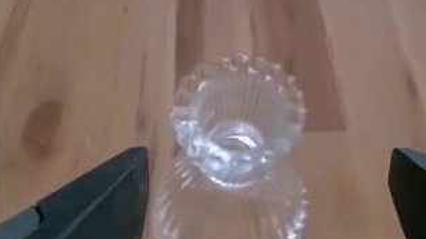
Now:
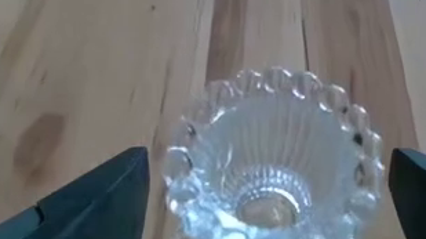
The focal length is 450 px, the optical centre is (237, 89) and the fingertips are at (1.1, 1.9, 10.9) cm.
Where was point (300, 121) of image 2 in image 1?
[254, 89]
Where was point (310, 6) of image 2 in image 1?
[256, 1]
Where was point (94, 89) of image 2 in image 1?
[83, 78]
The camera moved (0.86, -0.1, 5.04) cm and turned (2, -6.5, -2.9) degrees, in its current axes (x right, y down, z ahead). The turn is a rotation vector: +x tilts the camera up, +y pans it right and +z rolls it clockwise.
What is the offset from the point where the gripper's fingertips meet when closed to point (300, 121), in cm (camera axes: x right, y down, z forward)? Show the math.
Match in image 1: (254, 89)
Lens distortion: small
Corrected for the turn = (254, 89) rotated by (-2, 6.5, 2.9) degrees = (305, 107)
Shift in y = 107 - 121 = -14 px
Pixels from centre = 107 - 89 = 18 px
Depth = (focal length · move down - pixels from centre · move ahead) / shift = (450 · (-0.1) - 18 · 5.04) / (-14) = (-45 - 90.72) / (-14) = -135.72 / (-14) = 9.7 cm
Right of the camera = (x - centre x) · depth / focal length = (300 - 237) · 9.7 / 450 = 1.4 cm
Down from the camera = (y - centre y) · depth / focal length = (121 - 89) · 9.7 / 450 = 0.7 cm
Offset = (right, down, depth) - fingertips = (1.4, 0.7, 9.7) - (1.1, 1.9, 10.9) = (0.3, -1.2, -1.2) cm
Is that point where the fingertips would close? maybe
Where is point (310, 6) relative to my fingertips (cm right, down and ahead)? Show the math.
Match in image 1: (256, 1)
Lens distortion: small
Corrected for the turn = (256, 1) rotated by (-2, 6.5, 2.9) degrees = (311, 19)
Shift in y = 19 - 6 = 13 px
Pixels from centre = 19 - 89 = -70 px
Depth = (focal length · move down - pixels from centre · move ahead) / shift = (450 · (-0.1) - (-70) · 5.04) / 13 = (-45 - (-352.8)) / 13 = 307.8 / 13 = 23.7 cm
Right of the camera = (x - centre x) · depth / focal length = (310 - 237) · 23.7 / 450 = 3.8 cm
Down from the camera = (y - centre y) · depth / focal length = (6 - 89) · 23.7 / 450 = -4.4 cm
Offset = (right, down, depth) - fingertips = (3.8, -4.4, 23.7) - (1.1, 1.9, 10.9) = (2.7, -6.3, 12.8) cm
Is that point where the fingertips would close? no
